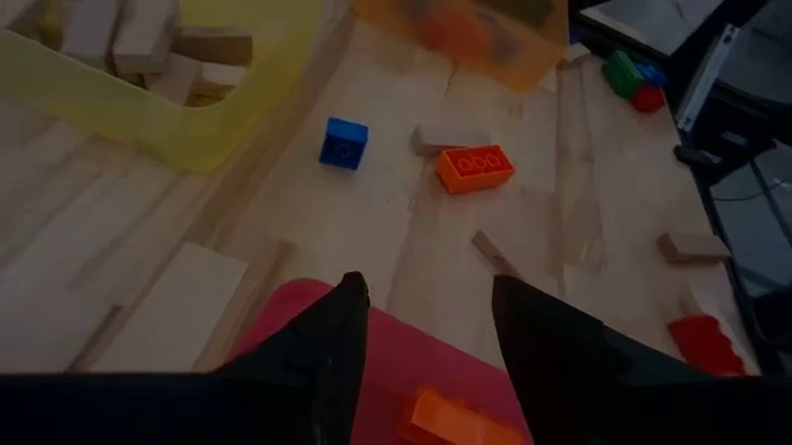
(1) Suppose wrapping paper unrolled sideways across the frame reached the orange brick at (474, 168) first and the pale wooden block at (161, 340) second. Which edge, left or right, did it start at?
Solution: right
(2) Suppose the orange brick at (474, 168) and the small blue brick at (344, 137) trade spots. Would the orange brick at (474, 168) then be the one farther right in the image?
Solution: no
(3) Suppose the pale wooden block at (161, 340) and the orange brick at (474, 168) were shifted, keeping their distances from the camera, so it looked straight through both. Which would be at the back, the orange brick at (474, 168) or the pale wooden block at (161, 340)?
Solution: the orange brick
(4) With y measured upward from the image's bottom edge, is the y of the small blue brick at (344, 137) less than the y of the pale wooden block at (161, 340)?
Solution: no
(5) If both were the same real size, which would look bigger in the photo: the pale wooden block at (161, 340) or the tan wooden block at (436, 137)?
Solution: the pale wooden block
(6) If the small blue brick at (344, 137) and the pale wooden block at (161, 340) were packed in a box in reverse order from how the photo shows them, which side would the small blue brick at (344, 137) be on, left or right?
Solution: left
